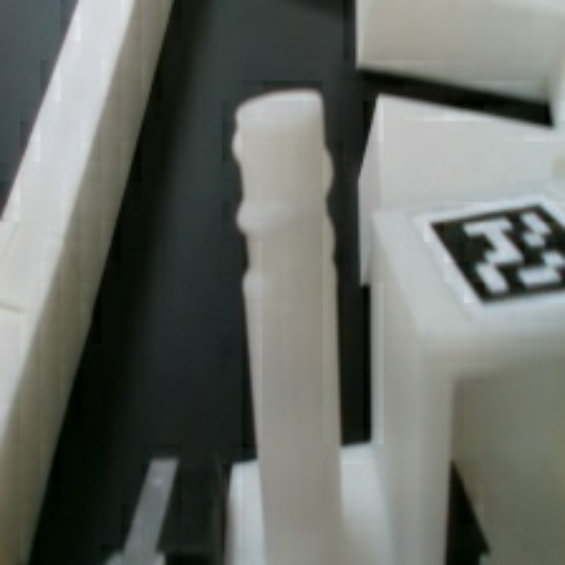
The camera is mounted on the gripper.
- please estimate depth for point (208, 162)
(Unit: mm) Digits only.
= 179
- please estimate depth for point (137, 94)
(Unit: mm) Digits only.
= 173
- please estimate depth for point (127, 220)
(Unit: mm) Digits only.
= 167
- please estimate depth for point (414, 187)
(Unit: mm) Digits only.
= 147
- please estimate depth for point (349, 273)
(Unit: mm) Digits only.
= 170
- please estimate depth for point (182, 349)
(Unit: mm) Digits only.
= 153
